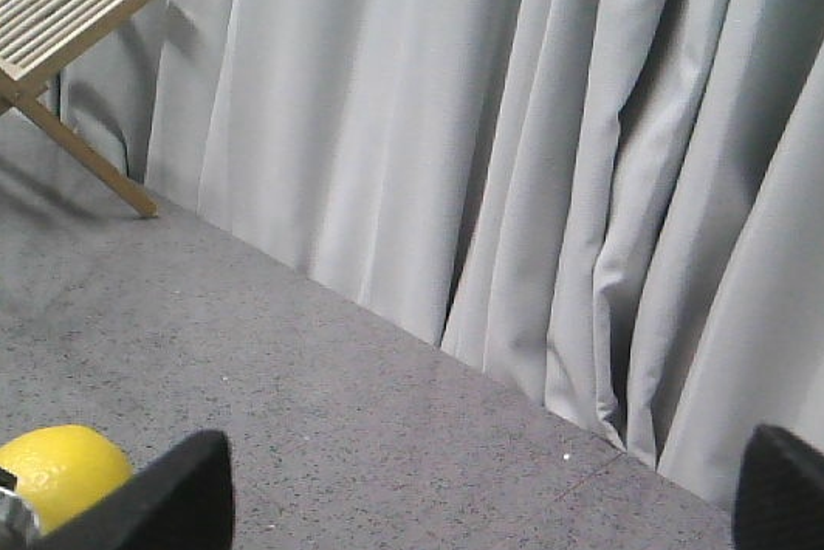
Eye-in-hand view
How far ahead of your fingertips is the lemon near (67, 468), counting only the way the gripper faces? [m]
Roughly 0.185 metres

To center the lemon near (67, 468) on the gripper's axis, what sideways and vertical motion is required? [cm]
Left: 18.5 centimetres; down: 12.4 centimetres

